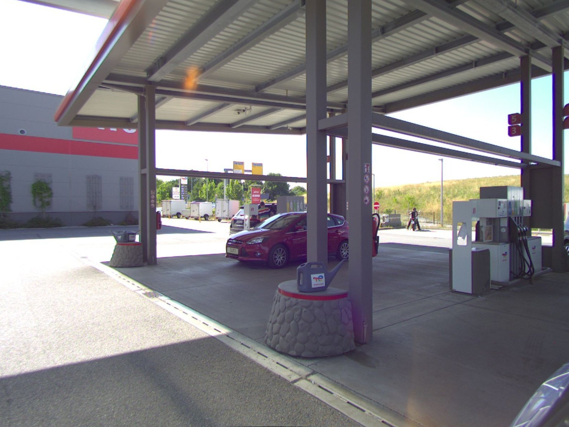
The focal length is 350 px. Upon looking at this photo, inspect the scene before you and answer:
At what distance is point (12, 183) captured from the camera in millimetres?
23026

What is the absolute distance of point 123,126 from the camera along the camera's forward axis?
46.4 feet

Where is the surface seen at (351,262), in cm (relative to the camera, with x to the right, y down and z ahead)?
(195, 137, 1048)

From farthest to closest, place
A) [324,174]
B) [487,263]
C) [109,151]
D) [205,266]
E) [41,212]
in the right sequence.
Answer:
[109,151]
[41,212]
[205,266]
[487,263]
[324,174]

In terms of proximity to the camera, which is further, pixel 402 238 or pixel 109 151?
pixel 109 151

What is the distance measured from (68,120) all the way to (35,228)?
14778 millimetres

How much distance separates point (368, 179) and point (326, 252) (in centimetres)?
111

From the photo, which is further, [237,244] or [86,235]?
[86,235]

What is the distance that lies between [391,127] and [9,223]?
26382mm

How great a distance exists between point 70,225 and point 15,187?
4142mm

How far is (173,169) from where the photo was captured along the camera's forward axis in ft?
31.9

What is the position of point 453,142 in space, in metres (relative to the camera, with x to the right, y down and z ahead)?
(2.65, -1.08, 5.66)

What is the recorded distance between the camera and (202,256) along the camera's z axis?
11.2 m

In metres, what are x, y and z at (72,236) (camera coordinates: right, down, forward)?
(-11.36, 1.16, 18.52)

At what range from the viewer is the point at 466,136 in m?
5.60

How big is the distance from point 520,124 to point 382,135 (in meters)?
6.84

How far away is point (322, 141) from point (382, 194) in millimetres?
60448

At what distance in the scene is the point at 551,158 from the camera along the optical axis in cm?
841

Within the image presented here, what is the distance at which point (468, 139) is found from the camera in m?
5.65

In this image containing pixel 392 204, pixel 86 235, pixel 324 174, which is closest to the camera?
pixel 324 174

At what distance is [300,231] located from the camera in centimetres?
965

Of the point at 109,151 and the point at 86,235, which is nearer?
the point at 86,235

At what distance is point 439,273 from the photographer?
8719 mm
